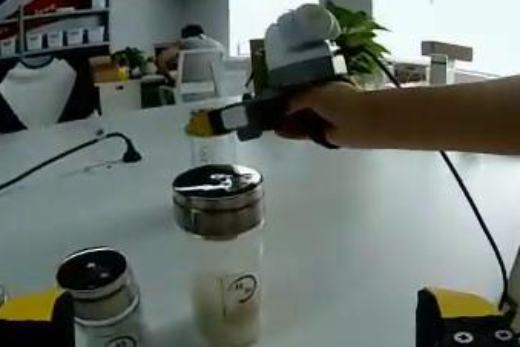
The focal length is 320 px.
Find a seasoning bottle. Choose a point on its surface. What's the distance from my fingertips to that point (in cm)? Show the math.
Where the fingertips would meet: at (241, 277), depth ≈ 12.4 cm
Seasoning bottle: at (218, 198), depth ≈ 16.4 cm
Ahead = object depth - fingertip depth = 16.4 - 12.4 = 4.0 cm
Right of the fingertips ≈ -1.3 cm
Down from the fingertips ≈ -2.7 cm
Distance = √(ahead² + right² + down²) = √(4.0² + (-1.3)² + (-2.7)²) = 5.0 cm
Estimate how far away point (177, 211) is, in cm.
17.6
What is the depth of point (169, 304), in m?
0.24
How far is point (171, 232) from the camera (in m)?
0.35
